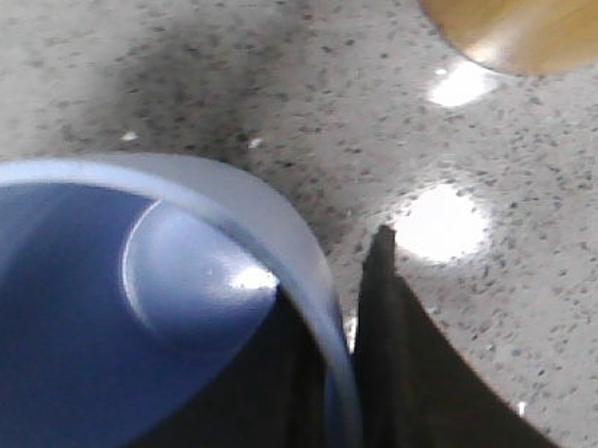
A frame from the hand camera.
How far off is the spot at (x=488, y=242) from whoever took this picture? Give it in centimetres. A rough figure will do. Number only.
22

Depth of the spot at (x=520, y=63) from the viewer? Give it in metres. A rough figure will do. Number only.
0.20

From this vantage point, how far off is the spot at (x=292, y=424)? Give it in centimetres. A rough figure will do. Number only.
8

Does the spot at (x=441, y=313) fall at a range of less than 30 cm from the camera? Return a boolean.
True

